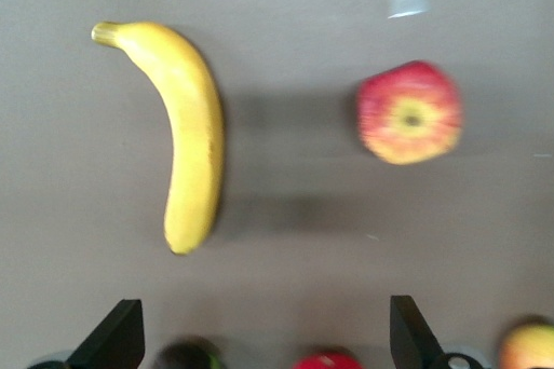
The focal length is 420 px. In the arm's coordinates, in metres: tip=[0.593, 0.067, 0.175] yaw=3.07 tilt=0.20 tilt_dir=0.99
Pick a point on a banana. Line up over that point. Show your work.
Banana: pixel (190, 134)
Spot straight below the gripper: (305, 167)
Offset right in the image ≈ -0.082 m
Offset up in the image ≈ 0.035 m
Image right, in the arm's axes = (cos(yaw), sin(yaw)) = (cos(3.07), sin(3.07)) = (-0.997, 0.072)
Image up, in the arm's axes = (-sin(yaw), cos(yaw)) = (-0.072, -0.997)
Move = offset right × image right + offset up × image up = -0.082 × (-0.997, 0.072) + 0.035 × (-0.072, -0.997) = (0.079, -0.041) m
Target = tip + move = (0.593, 0.067) + (0.079, -0.041) = (0.672, 0.026) m
Distance to move = √(0.079² + (-0.041)²) = 0.089 m
Lined up before the move (within 0.02 m)? 0.089 ≥ 0.02, so no
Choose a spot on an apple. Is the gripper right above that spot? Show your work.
Apple: pixel (410, 112)
Spot straight below the gripper: (305, 167)
Offset right in the image ≈ 0.071 m
Offset up in the image ≈ 0.055 m
Image right, in the arm's axes = (cos(yaw), sin(yaw)) = (cos(3.07), sin(3.07)) = (-0.997, 0.072)
Image up, in the arm's axes = (-sin(yaw), cos(yaw)) = (-0.072, -0.997)
Move = offset right × image right + offset up × image up = 0.071 × (-0.997, 0.072) + 0.055 × (-0.072, -0.997) = (-0.075, -0.050) m
Target = tip + move = (0.593, 0.067) + (-0.075, -0.050) = (0.518, 0.017) m
Distance to move = √((-0.075)² + (-0.050)²) = 0.090 m
Lined up (within 0.02 m)? 0.090 ≥ 0.02, so no
